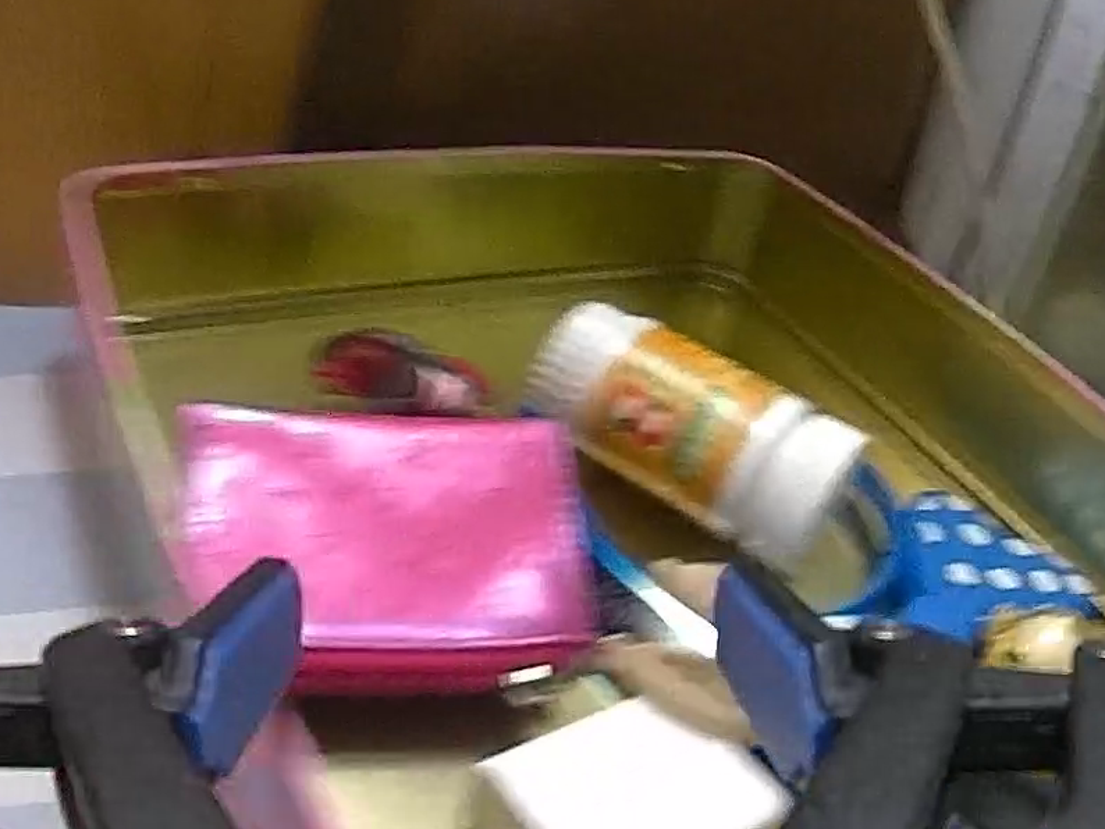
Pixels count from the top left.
Operator: Camera-frame coordinates of the shiny pink wallet (x right, y down, z forward), in mm?
Robot: (-19, 45, 245)
Operator: I need the 3D location of the bottle in the camera's coordinate frame (x right, y down, z forward). What is it in mm?
Robot: (44, 18, 316)
